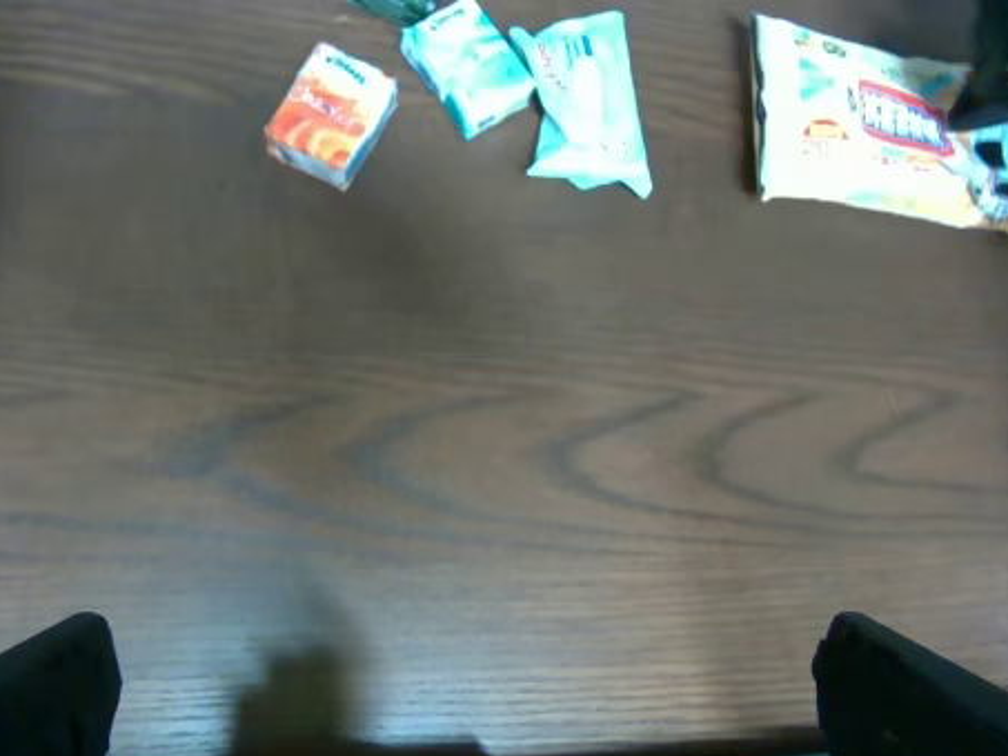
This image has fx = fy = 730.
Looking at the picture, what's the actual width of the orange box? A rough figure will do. Around 56 millimetres
